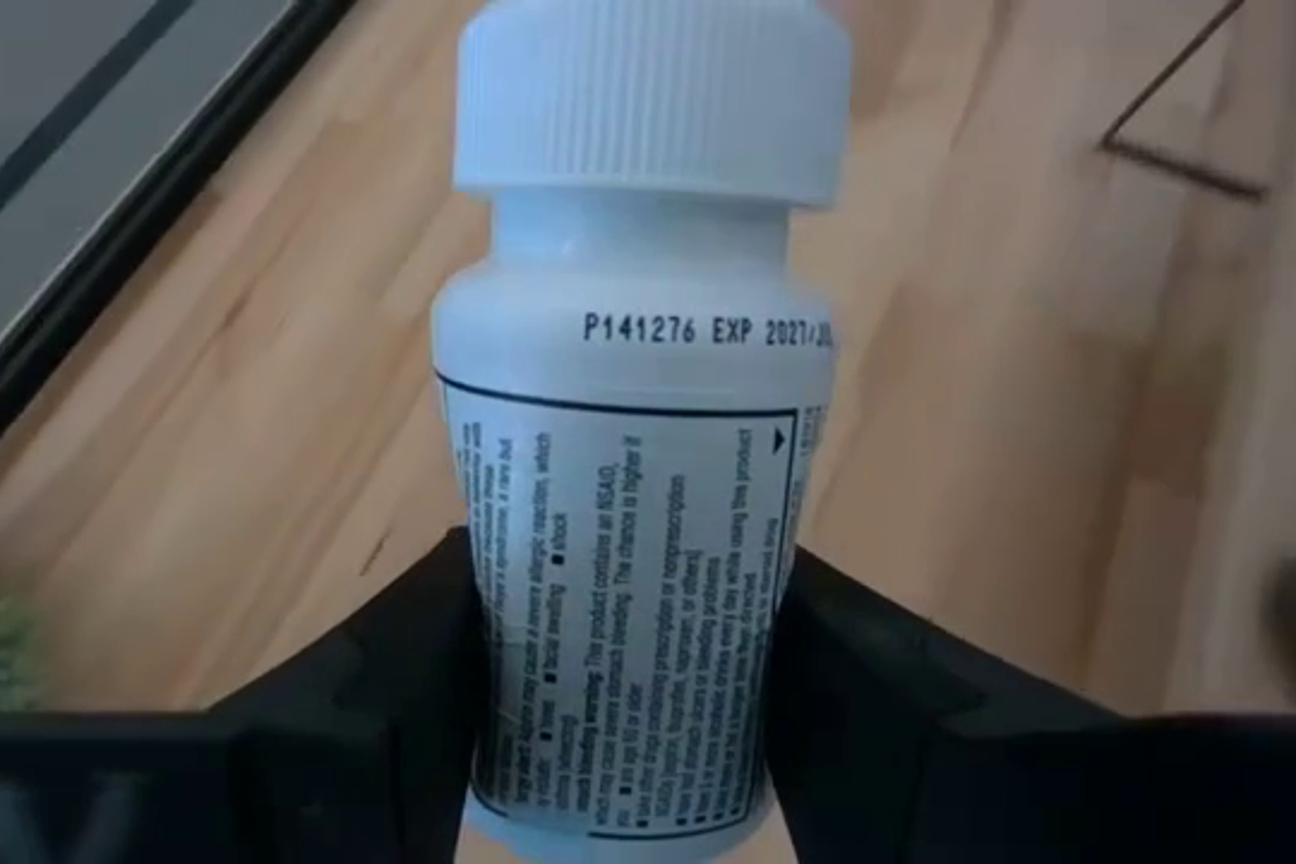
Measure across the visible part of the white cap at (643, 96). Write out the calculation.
True span ≈ 3.9 cm
Endpoints: (459, 90), (846, 104)
Span in pixels = √((846 - 459)² + (104 - 90)²) = 387 px
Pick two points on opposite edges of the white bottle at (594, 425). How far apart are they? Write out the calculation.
True span ≈ 3.9 cm
Endpoints: (447, 418), (816, 438)
Span in pixels = √((816 - 447)² + (438 - 418)²) = 370 px
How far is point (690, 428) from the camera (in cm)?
7.2
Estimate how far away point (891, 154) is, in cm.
47.3
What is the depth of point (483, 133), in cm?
7.8
